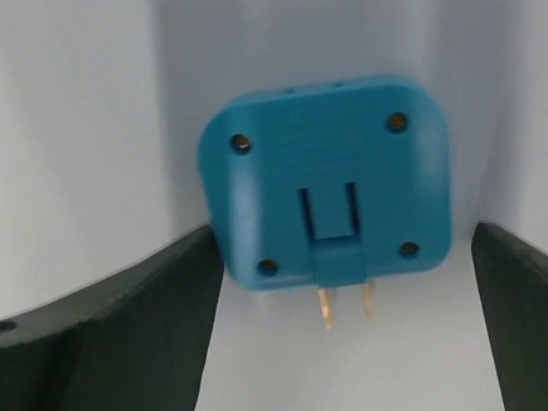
**Edge to edge, how wide is the blue plug (cm)? Round it. Just the number.**
7

**please estimate depth for the blue plug
Use cm. Round it. Just the number.**
14

